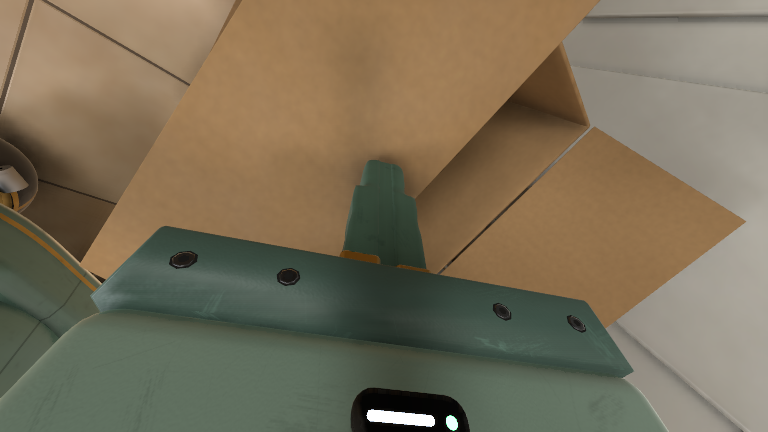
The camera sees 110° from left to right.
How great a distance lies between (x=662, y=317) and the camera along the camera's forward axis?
0.250 metres

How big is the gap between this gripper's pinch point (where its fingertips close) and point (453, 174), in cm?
20.4

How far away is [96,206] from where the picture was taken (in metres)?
0.562

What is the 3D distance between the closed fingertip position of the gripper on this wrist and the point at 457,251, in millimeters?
163

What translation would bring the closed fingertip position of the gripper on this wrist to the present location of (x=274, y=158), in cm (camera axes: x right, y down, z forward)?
(-5.6, -1.0, -0.5)

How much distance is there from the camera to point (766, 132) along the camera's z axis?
0.811 ft

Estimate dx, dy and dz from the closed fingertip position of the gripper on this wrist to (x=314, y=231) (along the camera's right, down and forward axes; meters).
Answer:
(-0.039, 0.030, 0.011)

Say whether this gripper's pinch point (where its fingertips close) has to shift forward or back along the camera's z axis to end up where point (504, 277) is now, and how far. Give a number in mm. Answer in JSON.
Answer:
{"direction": "forward", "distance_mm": 111}

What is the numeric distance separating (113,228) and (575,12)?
0.871ft

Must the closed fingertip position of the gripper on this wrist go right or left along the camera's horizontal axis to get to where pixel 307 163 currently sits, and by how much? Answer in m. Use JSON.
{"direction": "left", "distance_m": 0.040}

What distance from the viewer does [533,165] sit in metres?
0.266

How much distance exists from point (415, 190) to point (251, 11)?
0.115m

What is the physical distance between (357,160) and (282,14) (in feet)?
0.240

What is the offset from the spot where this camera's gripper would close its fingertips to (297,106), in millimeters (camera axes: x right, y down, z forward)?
(-42, -34, -13)

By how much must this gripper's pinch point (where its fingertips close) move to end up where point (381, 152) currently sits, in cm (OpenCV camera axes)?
(0.0, -1.4, -0.2)

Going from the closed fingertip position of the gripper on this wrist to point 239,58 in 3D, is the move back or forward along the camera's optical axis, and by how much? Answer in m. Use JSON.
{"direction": "back", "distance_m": 0.023}

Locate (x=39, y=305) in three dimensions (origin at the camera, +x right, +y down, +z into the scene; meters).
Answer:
(-0.482, 0.125, 0.384)

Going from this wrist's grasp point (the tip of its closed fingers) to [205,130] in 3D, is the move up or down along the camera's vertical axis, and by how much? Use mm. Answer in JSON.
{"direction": "up", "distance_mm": 22}

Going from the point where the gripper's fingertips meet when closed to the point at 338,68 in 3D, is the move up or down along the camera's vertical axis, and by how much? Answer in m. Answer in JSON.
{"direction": "up", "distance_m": 0.051}

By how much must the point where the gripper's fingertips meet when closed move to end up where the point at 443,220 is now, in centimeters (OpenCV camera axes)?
(7.0, 2.6, 16.1)
